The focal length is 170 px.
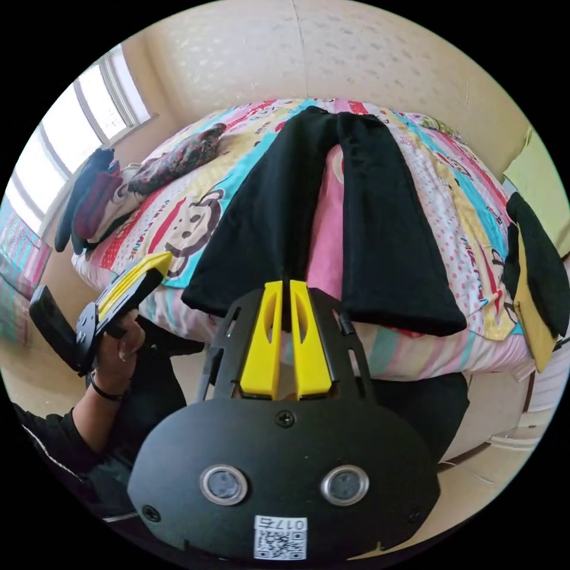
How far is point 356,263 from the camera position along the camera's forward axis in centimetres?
17.0

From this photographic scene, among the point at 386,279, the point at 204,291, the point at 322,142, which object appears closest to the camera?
the point at 386,279

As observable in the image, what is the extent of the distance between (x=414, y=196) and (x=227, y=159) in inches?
18.88

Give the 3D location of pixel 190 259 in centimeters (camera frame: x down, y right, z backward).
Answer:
(-5.1, -15.1, -24.3)

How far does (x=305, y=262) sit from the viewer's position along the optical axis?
0.677ft

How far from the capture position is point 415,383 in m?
0.183

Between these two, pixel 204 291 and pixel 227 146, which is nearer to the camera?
pixel 204 291

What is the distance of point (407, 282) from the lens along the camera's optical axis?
15.3 centimetres

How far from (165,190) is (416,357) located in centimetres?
68.4

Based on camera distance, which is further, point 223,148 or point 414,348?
point 223,148

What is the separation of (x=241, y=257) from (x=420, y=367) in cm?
28.6

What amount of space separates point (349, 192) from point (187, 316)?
1.084 feet

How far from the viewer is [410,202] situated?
0.729ft

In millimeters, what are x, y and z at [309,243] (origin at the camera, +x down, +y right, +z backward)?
(-65, 35, -220)

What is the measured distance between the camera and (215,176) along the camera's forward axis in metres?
0.342

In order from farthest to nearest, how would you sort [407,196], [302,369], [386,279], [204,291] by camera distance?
[407,196] → [204,291] → [386,279] → [302,369]

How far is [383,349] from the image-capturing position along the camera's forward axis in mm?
171

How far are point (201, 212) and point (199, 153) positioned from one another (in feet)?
0.956

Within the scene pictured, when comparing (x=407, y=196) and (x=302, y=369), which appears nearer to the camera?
(x=302, y=369)

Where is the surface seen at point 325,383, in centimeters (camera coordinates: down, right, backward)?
(3.8, 1.7, -6.0)

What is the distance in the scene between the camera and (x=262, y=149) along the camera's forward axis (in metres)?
0.381

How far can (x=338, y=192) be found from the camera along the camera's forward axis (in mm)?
281

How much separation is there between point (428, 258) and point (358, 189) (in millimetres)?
159
